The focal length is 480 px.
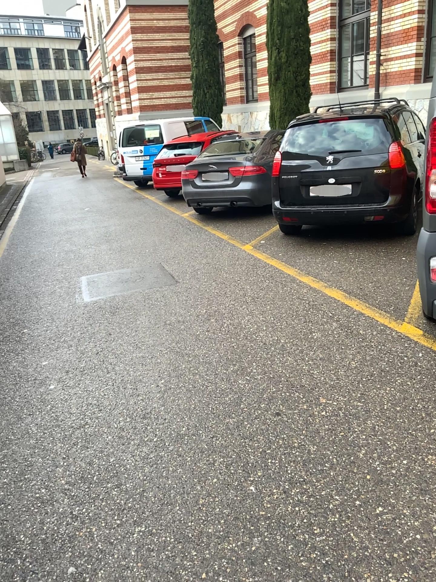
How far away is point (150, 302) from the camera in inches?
185

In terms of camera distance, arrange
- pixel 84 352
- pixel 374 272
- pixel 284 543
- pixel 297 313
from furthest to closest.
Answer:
pixel 374 272, pixel 297 313, pixel 84 352, pixel 284 543

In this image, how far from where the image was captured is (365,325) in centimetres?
372

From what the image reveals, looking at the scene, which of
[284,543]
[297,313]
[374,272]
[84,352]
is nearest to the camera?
[284,543]

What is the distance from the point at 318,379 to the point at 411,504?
1078 millimetres

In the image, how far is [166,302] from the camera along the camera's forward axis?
4652 millimetres

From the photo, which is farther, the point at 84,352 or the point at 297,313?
the point at 297,313

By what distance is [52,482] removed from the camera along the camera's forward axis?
2.36 meters

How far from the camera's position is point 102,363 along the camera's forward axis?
354cm

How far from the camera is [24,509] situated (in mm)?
2205

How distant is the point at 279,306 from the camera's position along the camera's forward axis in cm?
423

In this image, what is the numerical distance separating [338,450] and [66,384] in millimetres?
1884

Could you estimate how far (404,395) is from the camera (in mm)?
2746

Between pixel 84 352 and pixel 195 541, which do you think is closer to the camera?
pixel 195 541

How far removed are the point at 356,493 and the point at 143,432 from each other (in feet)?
3.85

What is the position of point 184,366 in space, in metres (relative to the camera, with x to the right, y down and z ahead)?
(-0.23, 0.57, 3.38)

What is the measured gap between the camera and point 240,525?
198 cm

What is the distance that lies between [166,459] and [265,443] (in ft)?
1.68

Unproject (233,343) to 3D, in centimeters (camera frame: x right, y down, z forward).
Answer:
(13, 44, 365)

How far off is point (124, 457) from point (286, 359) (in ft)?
4.33

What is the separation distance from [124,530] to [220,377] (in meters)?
1.29

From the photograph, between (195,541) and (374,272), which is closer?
(195,541)

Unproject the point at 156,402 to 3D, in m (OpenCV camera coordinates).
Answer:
(-0.37, 0.72, 2.95)
